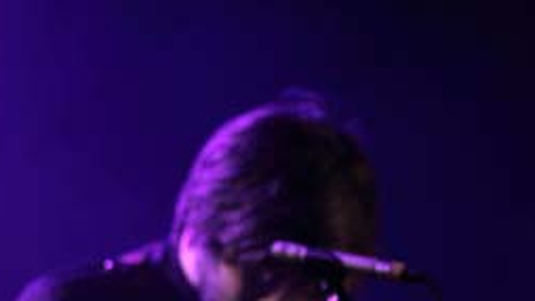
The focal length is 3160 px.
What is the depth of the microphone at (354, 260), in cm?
695.3
